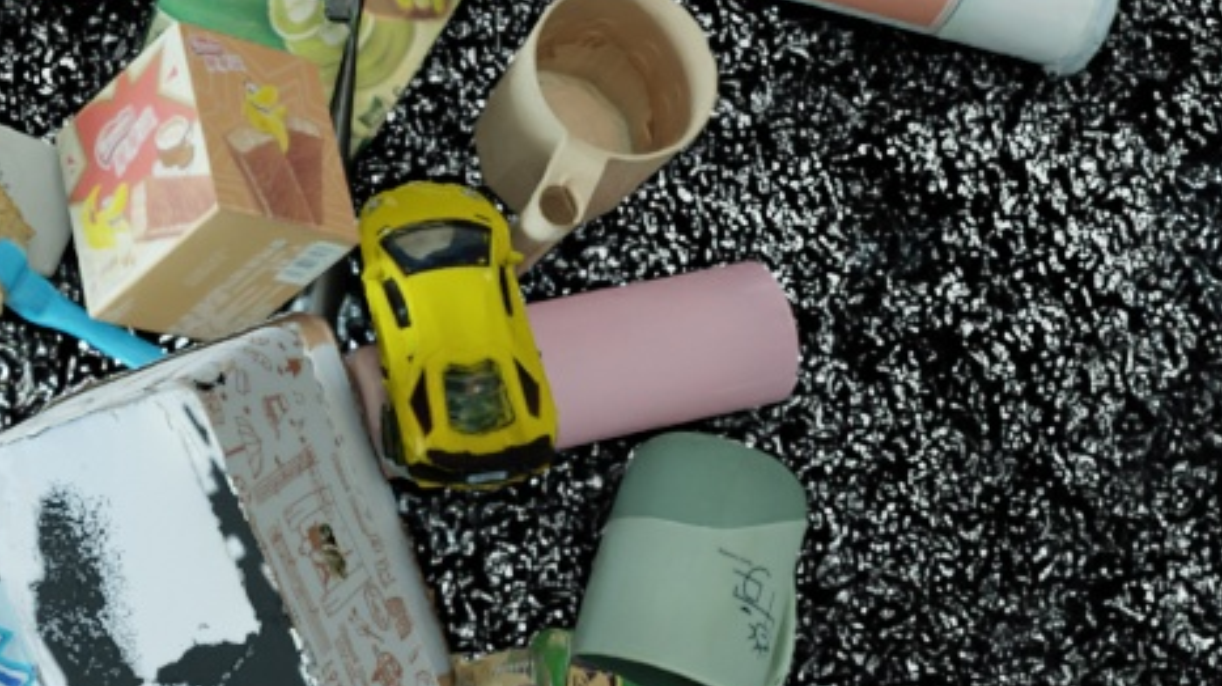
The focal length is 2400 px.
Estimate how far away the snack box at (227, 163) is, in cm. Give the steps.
Opposite edges: (197, 26), (197, 341)
True size across the line of sight ≈ 13.2 cm
Apparent size = 341 - 26 = 315 px
Depth = focal length × true size / apparent size = 2400 × 13.2 / 315 = 100.6 cm
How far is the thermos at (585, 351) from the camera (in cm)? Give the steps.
Opposite edges: (365, 417), (797, 325)
True size across the line of sight ≈ 19.3 cm
Apparent size = √((797 - 365)² + (417 - 325)²) = 442 px
Depth = focal length × true size / apparent size = 2400 × 19.3 / 442 = 104.8 cm
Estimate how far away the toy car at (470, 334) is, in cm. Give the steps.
Opposite edges: (428, 182), (476, 488)
True size across the line of sight ≈ 12.9 cm
Apparent size = √((476 - 428)² + (488 - 182)²) = 310 px
Depth = focal length × true size / apparent size = 2400 × 12.9 / 310 = 99.9 cm
